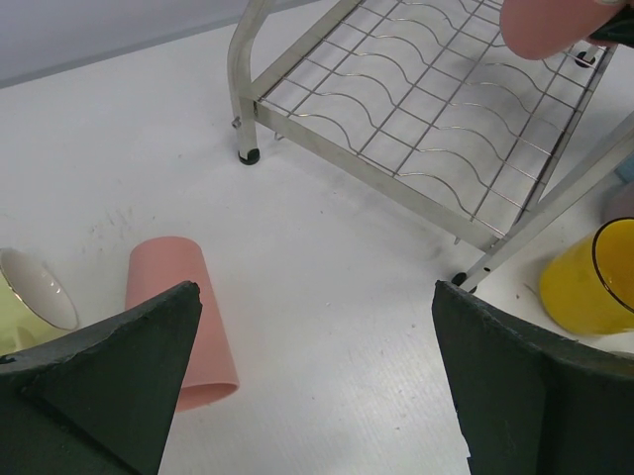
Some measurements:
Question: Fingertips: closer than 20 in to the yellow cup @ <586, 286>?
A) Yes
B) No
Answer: A

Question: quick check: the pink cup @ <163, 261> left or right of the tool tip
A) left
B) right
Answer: A

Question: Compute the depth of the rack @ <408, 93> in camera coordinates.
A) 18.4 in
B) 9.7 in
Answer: A

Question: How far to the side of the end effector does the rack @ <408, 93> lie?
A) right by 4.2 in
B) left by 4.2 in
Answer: A

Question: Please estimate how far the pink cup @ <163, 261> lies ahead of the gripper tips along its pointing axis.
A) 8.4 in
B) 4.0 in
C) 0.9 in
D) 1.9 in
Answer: B

